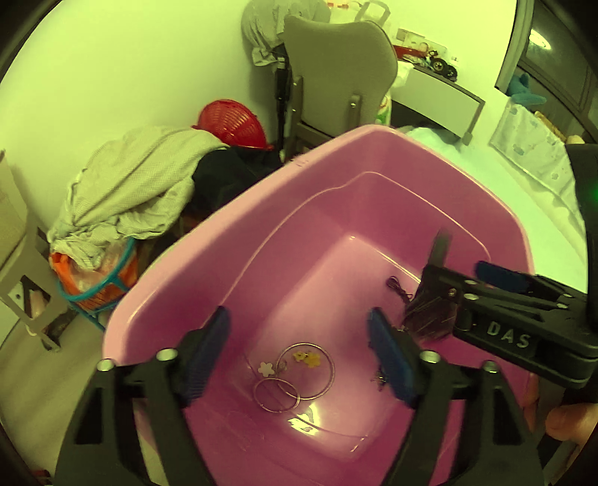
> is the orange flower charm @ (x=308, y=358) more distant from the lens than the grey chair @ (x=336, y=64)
No.
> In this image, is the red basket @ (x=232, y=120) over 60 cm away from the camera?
Yes.
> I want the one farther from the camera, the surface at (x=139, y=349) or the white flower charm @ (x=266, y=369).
The white flower charm @ (x=266, y=369).
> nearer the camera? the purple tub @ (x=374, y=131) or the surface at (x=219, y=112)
The purple tub @ (x=374, y=131).
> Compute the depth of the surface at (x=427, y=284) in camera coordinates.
13.8 cm.
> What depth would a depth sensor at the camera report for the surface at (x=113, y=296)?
52.4 cm.
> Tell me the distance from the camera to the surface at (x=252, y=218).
14.1 cm.
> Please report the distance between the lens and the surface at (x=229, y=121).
77.3 cm.
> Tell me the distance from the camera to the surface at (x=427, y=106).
68.3 cm.
